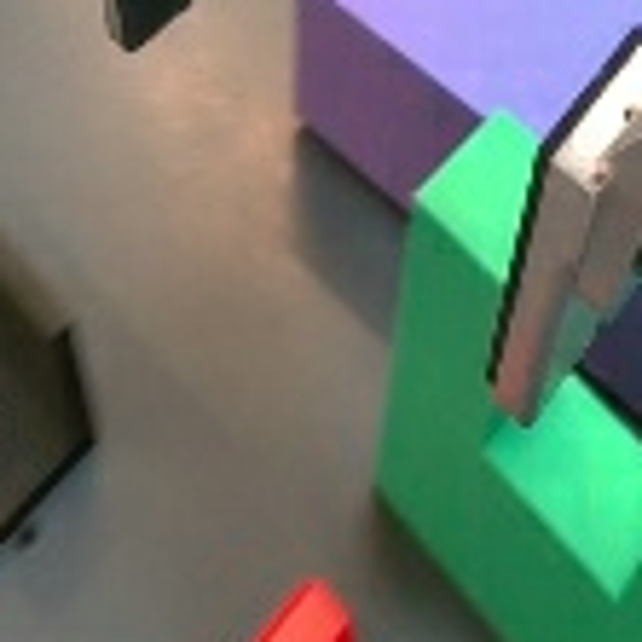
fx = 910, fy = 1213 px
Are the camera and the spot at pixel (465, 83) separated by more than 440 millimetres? no
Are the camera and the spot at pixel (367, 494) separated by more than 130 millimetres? yes
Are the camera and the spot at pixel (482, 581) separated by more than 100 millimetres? yes
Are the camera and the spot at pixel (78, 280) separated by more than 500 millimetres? no
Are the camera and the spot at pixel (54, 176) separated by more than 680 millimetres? no
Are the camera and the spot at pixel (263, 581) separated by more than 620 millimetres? no
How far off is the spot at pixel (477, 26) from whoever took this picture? approx. 288 millimetres
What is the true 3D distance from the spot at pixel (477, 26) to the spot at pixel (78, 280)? approx. 146 millimetres
